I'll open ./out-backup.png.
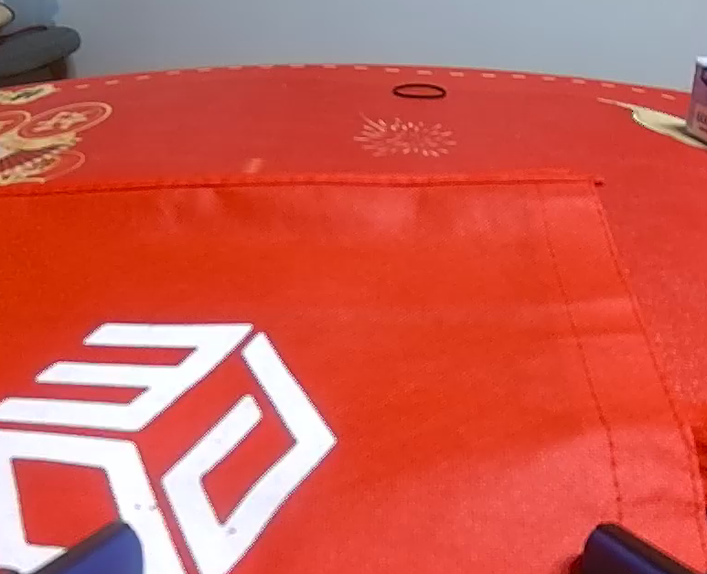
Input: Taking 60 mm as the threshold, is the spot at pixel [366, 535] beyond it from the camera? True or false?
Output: true
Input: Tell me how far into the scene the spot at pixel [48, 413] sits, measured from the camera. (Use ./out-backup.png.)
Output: roughly 180 mm
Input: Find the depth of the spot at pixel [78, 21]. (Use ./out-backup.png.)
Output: roughly 1185 mm
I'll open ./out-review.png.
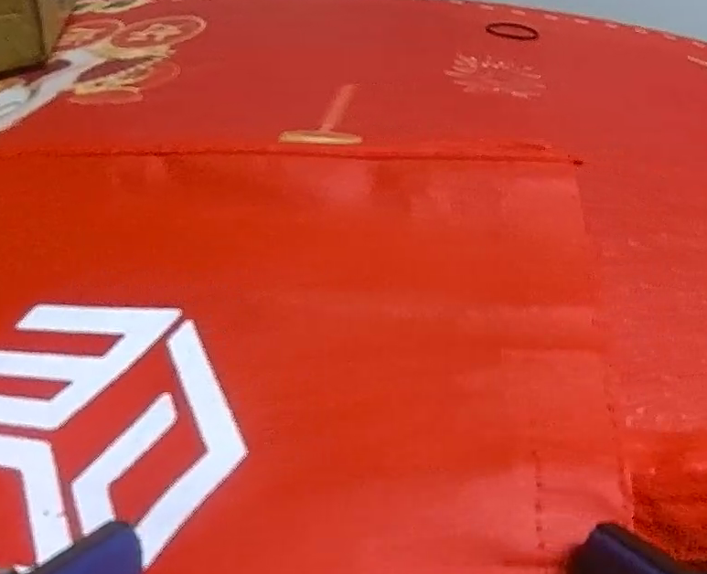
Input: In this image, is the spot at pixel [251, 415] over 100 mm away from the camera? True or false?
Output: true
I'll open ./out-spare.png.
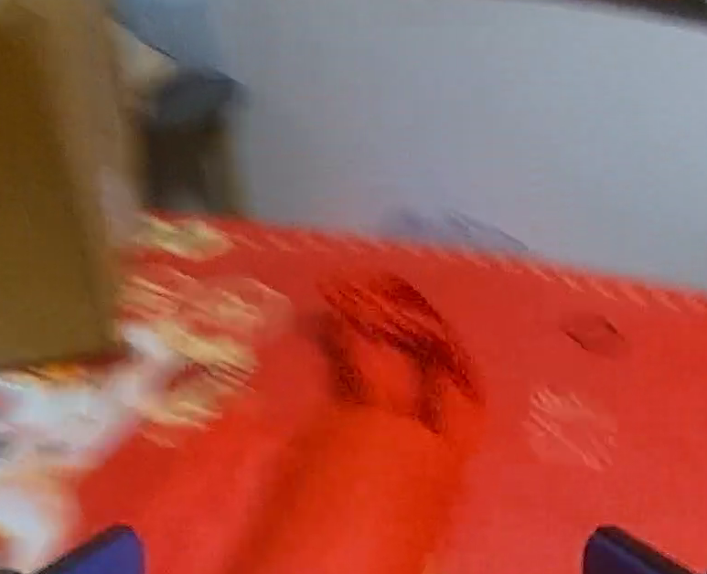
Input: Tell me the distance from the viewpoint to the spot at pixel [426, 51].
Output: roughly 1154 mm
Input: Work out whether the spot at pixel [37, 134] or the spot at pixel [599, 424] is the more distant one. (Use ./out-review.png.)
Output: the spot at pixel [37, 134]
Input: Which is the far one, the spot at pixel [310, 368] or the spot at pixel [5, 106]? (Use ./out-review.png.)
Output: the spot at pixel [5, 106]
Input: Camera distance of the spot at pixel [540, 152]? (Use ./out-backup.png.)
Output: roughly 387 mm
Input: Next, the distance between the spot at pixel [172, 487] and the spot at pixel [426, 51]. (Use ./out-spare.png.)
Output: roughly 989 mm
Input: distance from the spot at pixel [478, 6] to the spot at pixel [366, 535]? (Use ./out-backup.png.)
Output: roughly 1230 mm
